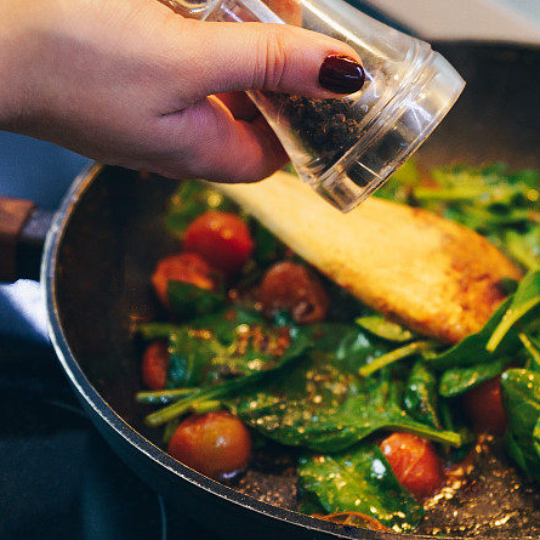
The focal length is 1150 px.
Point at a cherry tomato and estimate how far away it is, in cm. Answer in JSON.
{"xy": [211, 444], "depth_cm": 36.9}
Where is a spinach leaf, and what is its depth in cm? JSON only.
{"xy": [329, 407], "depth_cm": 38.8}
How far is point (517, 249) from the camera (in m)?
0.439
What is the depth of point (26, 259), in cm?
41.0
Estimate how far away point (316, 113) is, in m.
0.329
